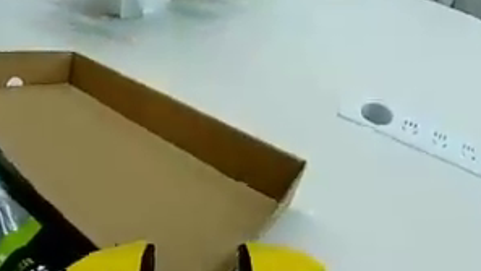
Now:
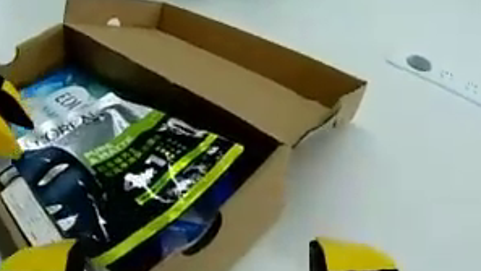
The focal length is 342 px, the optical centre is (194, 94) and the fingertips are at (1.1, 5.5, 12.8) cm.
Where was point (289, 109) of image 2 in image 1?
[216, 203]
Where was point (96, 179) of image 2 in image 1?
out of view
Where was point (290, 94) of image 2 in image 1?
[215, 175]
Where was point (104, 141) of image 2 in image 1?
out of view
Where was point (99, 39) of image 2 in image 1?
out of view
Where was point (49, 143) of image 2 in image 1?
out of view
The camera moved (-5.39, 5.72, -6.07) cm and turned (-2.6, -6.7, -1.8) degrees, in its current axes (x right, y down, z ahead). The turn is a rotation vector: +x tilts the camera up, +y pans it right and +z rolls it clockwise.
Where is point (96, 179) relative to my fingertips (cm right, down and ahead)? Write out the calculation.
In image 1: out of view, so can't triangulate
Estimated depth: about 21.4 cm
Right of the camera: about -6.5 cm
Down from the camera: about 5.6 cm
From the fingertips = (right, down, depth) - fingertips = (-6.5, 5.6, 21.4) - (1.1, 5.5, 12.8) = (-7.6, 0.1, 8.6) cm
Between the fingers? no
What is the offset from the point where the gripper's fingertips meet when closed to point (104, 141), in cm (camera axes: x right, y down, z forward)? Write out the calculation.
In image 1: out of view, so can't triangulate
Estimated depth: about 25.1 cm
Right of the camera: about -6.8 cm
Down from the camera: about 3.6 cm
From the fingertips = (right, down, depth) - fingertips = (-6.8, 3.6, 25.1) - (1.1, 5.5, 12.8) = (-7.9, -1.9, 12.3) cm
Between the fingers? no
